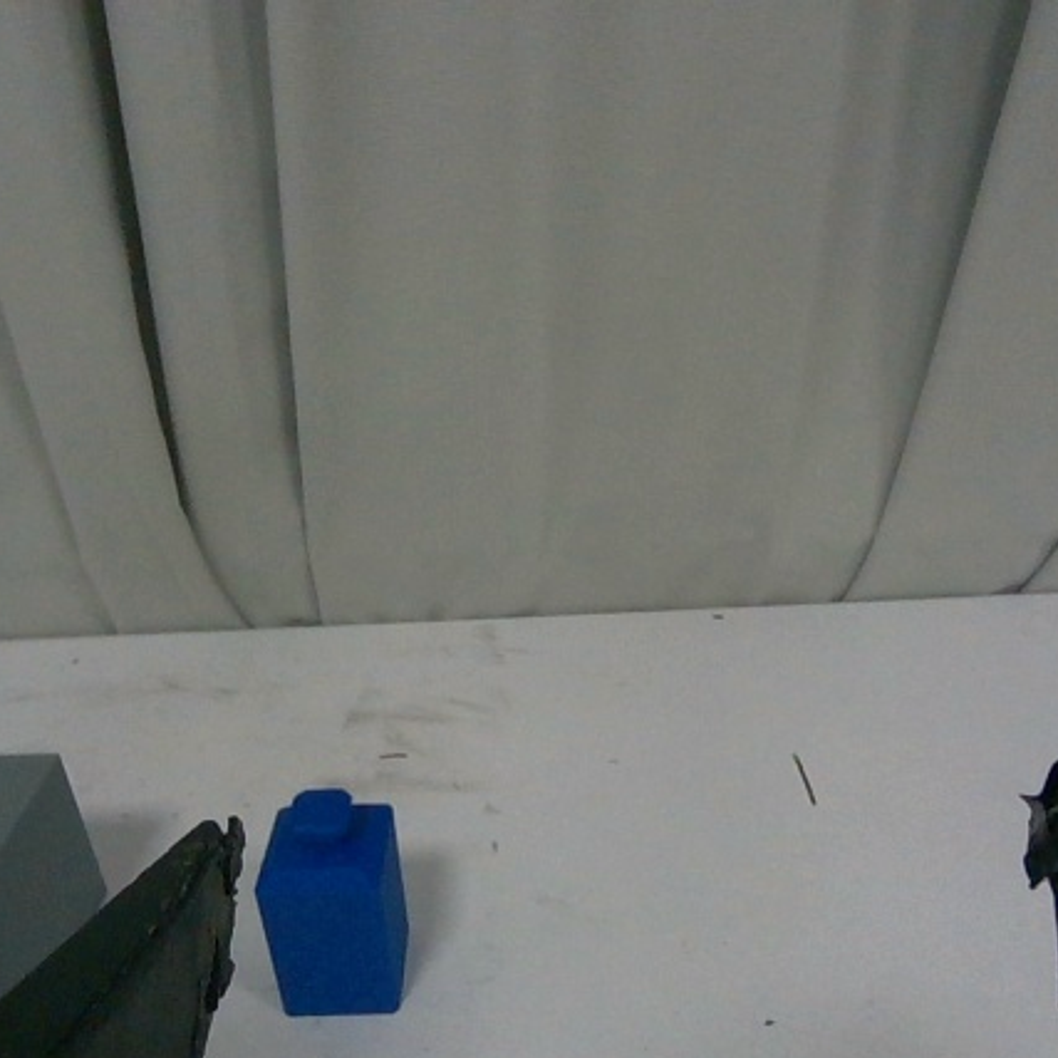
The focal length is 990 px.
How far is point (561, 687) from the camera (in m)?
0.567
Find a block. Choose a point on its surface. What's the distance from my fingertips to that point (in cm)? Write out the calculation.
Where the fingertips would meet: pixel (593, 828), depth ≈ 10.0 cm
Block: pixel (330, 890), depth ≈ 34.4 cm
Forward = object depth - fingertip depth = 34.4 - 10.0 = 24.4 cm
Right of the fingertips ≈ -7.3 cm
Down from the fingertips ≈ 7.7 cm
Straight-line distance = sqrt(forward^2 + right^2 + down^2) = sqrt(24.4^2 + (-7.3)^2 + 7.7^2) = 26.6 cm
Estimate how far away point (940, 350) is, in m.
0.512
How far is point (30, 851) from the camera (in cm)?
37.3
